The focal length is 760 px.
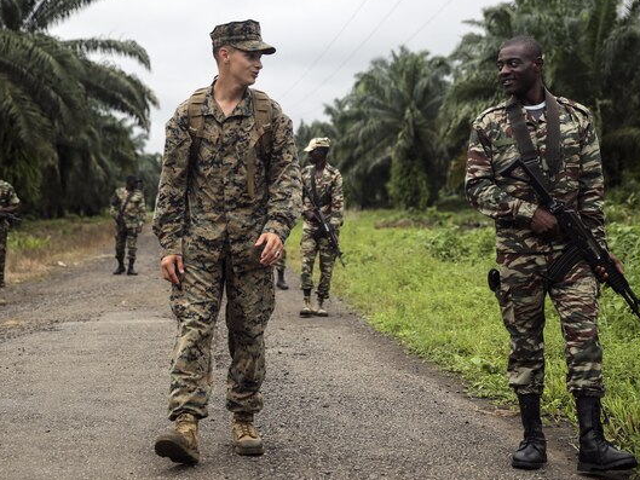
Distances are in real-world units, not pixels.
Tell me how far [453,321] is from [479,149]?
13.7ft

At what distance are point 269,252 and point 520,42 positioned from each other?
1.60 metres

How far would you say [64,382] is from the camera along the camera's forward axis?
536 centimetres

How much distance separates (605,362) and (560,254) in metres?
1.86

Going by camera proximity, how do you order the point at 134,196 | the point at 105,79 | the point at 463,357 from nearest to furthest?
the point at 463,357
the point at 134,196
the point at 105,79

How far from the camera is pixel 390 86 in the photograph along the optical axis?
34.4 meters

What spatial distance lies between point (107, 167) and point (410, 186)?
15.9 m

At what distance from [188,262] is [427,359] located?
3.19m

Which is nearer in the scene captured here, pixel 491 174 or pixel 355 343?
pixel 491 174

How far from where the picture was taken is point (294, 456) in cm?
379

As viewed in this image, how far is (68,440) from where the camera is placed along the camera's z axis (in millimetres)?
3983

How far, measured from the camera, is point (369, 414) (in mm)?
4566

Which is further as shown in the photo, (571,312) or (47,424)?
(47,424)

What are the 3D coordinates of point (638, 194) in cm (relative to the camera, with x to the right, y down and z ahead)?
(856, -124, 2008)

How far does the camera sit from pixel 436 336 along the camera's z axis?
6.86 m

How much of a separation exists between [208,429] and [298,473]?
86cm

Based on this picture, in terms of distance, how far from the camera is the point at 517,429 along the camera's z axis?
4297 mm

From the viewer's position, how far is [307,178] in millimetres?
9388

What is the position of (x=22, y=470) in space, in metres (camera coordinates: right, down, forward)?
(-1.34, 1.04, 3.52)

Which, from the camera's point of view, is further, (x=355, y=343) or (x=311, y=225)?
(x=311, y=225)

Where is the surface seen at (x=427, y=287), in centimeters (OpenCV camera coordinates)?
(143, 62, 1004)

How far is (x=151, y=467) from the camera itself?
11.8 feet

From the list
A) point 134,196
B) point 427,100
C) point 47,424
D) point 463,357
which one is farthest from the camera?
point 427,100
